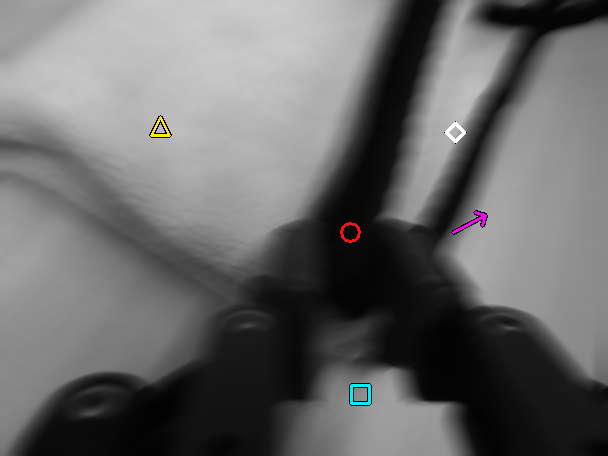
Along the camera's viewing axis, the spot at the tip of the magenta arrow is 164 mm out.
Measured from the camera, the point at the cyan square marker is 126 mm away.
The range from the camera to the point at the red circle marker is 111 mm.
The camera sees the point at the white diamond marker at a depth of 174 mm.
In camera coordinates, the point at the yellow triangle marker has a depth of 130 mm.
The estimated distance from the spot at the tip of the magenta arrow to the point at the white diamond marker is 38 mm.
